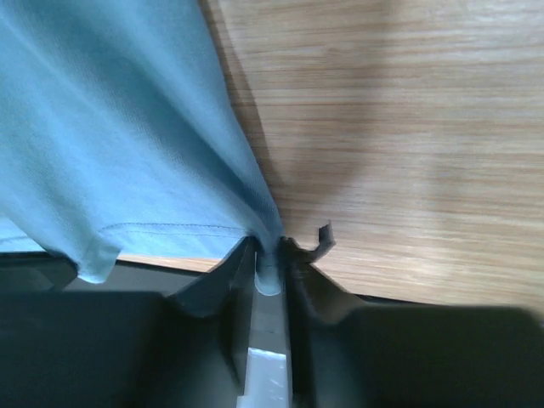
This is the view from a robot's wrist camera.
Give the depth of point 286,83 relative to the camera.
(a) 5.5 cm (b) 9.9 cm
Answer: b
I'd like the distance from the camera to point 138,161.
(a) 7.1 cm (b) 13.7 cm
Answer: b
In terms of distance from the camera, does point 4,270 exceed point 354,127?
(a) No (b) Yes
Answer: b
Find the depth of point 441,25.
(a) 12.2 cm (b) 19.1 cm (c) 7.8 cm
Answer: c
Check: point 225,280 nearer than 4 cm to camera?
(a) No (b) Yes
Answer: a
How far away from the viewer does point 105,361 sit?
(a) 5.5 cm (b) 0.9 cm (c) 3.0 cm (d) 1.6 cm
Answer: c
What's the 3D distance point 354,127 to point 138,161?
(a) 15.8 cm (b) 8.8 cm
Answer: b
